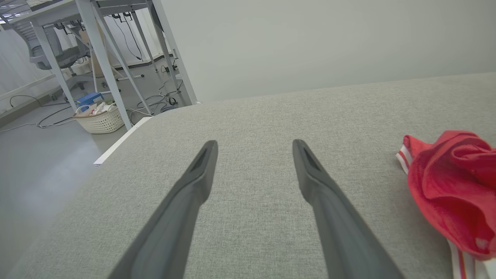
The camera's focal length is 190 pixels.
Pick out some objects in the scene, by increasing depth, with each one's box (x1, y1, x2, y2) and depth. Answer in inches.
- white woven basket: [73, 103, 124, 134], 48.5 in
- blue box: [75, 92, 104, 112], 54.6 in

